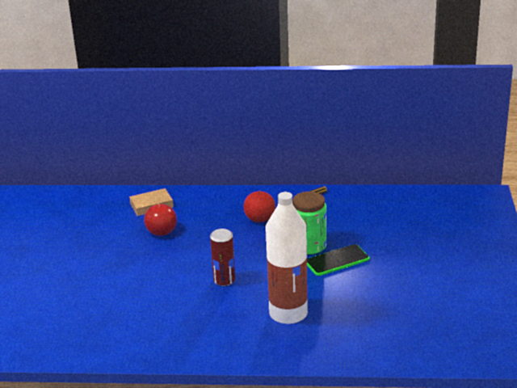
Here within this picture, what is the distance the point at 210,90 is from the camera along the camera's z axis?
281.8cm

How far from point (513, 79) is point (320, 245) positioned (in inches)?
110.38

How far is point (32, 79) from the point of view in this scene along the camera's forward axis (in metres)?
2.836

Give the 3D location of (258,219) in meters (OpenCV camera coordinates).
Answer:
(-0.001, 0.066, 2.585)

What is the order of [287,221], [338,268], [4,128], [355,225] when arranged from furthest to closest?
[4,128] > [355,225] > [338,268] > [287,221]

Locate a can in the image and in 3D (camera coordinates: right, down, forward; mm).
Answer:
(222, 257), at (-84, 149, 2335)

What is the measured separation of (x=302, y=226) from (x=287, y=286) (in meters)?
0.145

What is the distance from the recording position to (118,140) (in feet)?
9.582

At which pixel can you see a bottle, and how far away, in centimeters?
(287,263), 216.5 centimeters

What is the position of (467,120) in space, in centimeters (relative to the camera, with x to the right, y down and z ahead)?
(59.0, -20.9, 281.5)

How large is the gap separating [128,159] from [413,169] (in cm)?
83.7

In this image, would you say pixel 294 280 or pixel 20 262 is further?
pixel 20 262

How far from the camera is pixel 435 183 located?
292.8cm

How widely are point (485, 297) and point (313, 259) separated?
423 mm

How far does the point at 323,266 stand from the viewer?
242.2 cm

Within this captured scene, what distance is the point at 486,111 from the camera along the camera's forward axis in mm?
2798

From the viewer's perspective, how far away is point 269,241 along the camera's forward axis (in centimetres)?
216.0

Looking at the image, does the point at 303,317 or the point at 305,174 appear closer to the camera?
the point at 303,317

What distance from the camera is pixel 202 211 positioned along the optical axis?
105.34 inches
